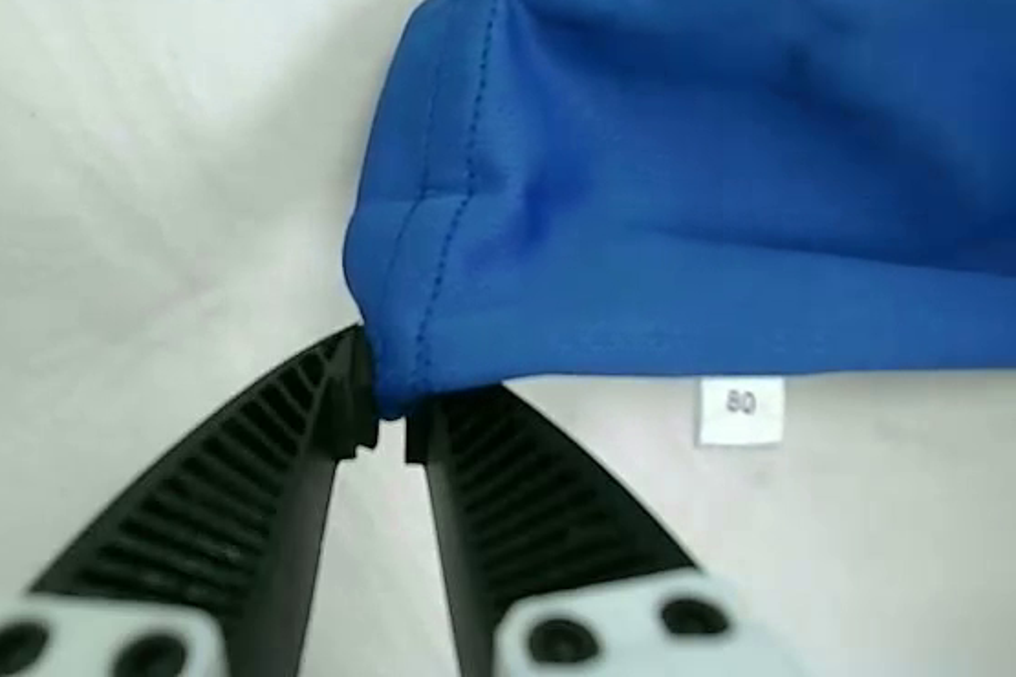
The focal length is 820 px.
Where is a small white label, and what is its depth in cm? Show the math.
Pixel: (738, 412)
Endpoints: (698, 411), (784, 411)
Apparent size = 784 - 698 = 86 px
True size ≈ 1.8 cm
Depth = focal length · true size / apparent size = 820 · 1.8 / 86 = 17.2 cm
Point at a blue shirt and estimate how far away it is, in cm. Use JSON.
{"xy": [707, 110], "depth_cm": 15.1}
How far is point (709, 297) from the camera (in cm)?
15.3
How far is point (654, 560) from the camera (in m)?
0.084
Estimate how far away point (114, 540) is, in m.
0.084
